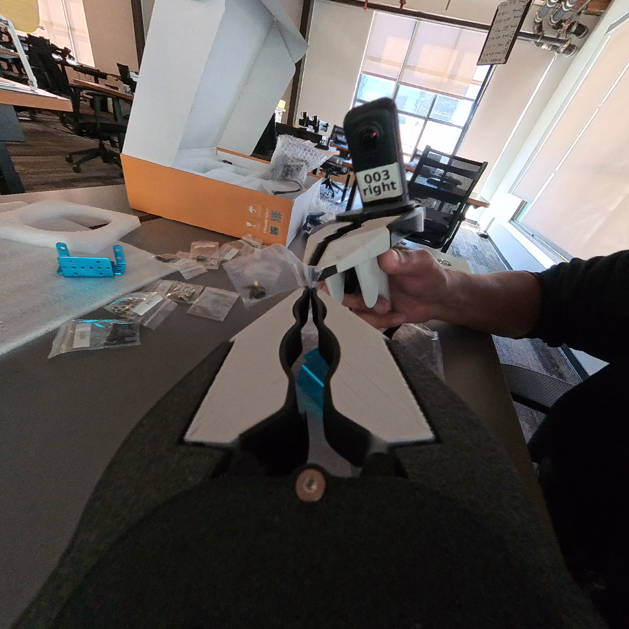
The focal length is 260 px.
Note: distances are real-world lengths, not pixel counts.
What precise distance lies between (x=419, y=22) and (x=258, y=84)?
631.0 centimetres

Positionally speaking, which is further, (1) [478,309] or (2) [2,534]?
(1) [478,309]

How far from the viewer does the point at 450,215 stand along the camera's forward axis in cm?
213.0

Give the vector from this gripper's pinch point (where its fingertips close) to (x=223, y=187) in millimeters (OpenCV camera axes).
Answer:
(-145, -188, 268)

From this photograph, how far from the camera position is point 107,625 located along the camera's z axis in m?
0.04

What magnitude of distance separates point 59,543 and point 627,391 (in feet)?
1.51

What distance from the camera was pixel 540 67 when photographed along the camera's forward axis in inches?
168.70

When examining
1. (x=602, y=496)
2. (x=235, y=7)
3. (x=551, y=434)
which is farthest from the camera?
(x=235, y=7)

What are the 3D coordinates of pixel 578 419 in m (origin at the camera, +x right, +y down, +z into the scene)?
(0.306, 0.122, 0.306)

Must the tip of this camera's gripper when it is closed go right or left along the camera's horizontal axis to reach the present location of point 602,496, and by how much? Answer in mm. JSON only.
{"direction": "right", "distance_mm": 273}

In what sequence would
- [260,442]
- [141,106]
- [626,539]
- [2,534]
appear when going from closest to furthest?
[260,442] → [2,534] → [626,539] → [141,106]

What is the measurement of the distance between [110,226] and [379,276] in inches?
14.58

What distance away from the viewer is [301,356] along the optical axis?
27.4 centimetres

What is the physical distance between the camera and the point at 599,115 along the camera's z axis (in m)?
2.93

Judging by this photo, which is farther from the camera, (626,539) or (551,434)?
(551,434)

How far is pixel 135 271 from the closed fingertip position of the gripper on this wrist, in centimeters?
27.5

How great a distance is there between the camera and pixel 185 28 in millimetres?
322

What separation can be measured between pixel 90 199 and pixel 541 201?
4722mm

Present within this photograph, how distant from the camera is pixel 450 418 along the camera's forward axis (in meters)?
0.07

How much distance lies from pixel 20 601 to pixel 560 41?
6.77 meters

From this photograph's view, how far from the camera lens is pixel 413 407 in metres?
0.07

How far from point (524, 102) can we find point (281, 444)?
22.360 ft

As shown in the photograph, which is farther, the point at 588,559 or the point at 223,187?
the point at 223,187

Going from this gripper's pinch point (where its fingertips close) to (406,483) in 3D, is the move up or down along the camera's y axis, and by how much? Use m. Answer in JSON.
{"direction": "down", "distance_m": 0.048}

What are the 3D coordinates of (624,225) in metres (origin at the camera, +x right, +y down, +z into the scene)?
(2.473, -0.710, 2.107)

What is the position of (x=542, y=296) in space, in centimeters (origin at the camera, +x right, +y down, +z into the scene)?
(30.2, -2.3, 35.0)

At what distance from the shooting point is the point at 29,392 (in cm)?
18.4
